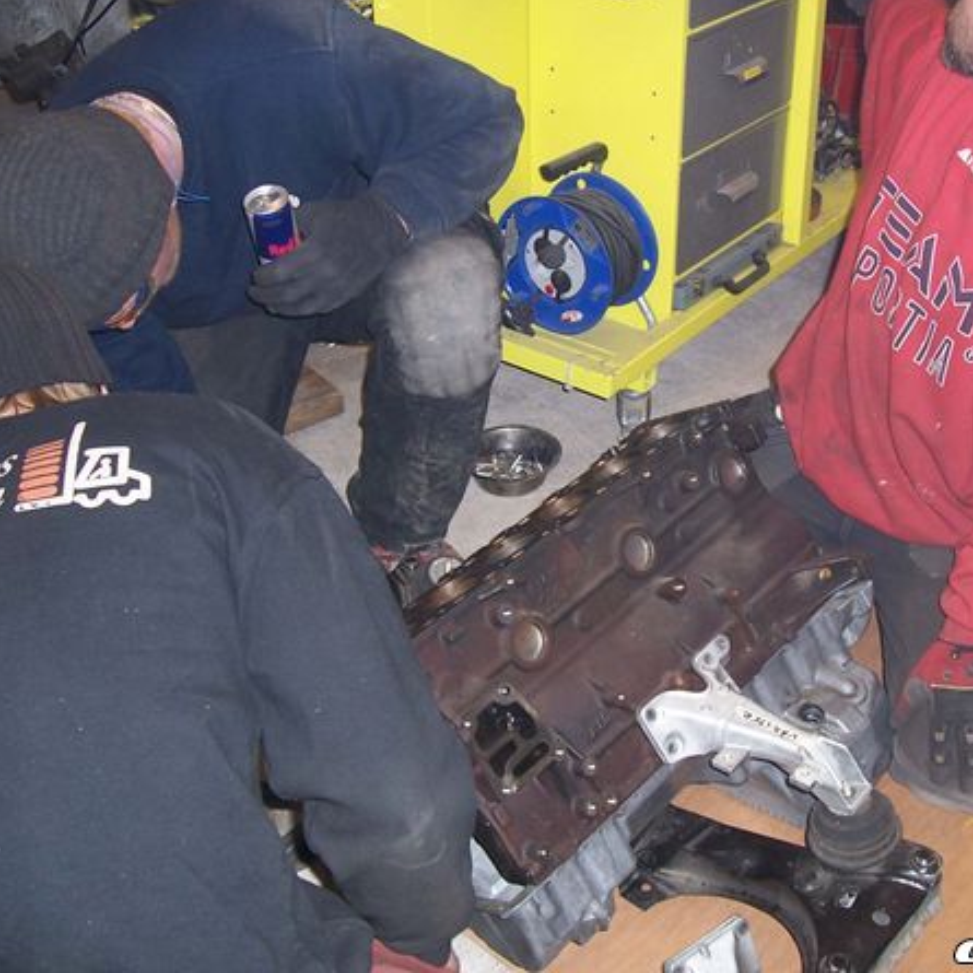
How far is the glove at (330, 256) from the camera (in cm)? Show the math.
Opposite edges: (268, 312), (381, 200)
Physical span: about 18.8 cm
Apparent span = sqrt((381 - 268)^2 + (312 - 200)^2) = 159 px
Focal length: about 1370 px
Depth = focal length * physical span / apparent span = 1370 * 18.8 / 159 = 162.0 cm
